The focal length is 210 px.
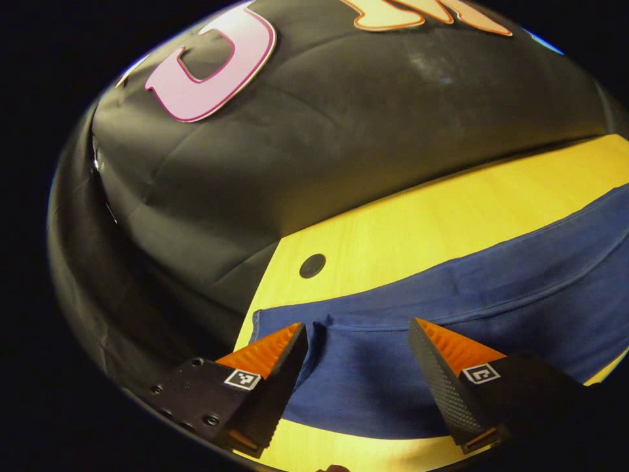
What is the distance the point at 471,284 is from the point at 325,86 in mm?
337

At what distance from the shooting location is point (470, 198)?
246mm

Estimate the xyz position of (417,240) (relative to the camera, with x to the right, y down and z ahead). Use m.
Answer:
(0.138, 0.007, 0.259)

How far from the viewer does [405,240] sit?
272 millimetres

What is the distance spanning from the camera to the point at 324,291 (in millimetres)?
298

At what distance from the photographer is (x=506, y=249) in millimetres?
146

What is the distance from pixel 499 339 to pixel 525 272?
77mm

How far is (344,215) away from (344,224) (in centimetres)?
3.1

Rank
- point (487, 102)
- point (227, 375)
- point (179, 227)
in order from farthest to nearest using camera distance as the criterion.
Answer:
point (179, 227) > point (487, 102) > point (227, 375)

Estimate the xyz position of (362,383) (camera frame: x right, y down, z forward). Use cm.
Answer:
(3.4, 15.0, 14.1)

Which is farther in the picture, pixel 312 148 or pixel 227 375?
pixel 312 148

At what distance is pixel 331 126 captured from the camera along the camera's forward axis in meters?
0.279

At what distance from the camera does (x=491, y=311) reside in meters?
0.116

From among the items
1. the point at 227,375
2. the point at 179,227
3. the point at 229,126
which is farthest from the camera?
the point at 179,227

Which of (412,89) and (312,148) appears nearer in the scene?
(412,89)

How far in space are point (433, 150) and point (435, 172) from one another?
47 mm

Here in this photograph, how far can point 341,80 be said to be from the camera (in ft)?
0.720

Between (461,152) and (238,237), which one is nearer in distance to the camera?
(461,152)

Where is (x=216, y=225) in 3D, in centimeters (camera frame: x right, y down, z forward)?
(-24.3, -3.0, 47.8)

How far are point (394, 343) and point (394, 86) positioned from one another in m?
0.358

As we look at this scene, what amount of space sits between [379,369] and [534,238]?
0.219 metres

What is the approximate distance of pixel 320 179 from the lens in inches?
14.12

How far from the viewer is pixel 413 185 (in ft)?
1.099
